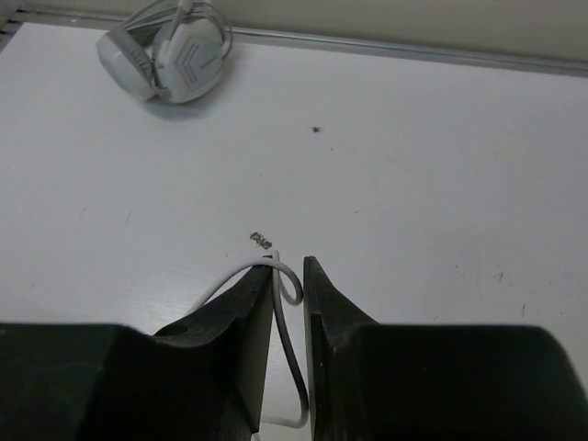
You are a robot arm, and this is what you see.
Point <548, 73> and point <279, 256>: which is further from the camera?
point <548, 73>

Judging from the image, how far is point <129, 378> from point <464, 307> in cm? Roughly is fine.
39cm

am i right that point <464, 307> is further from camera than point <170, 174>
no

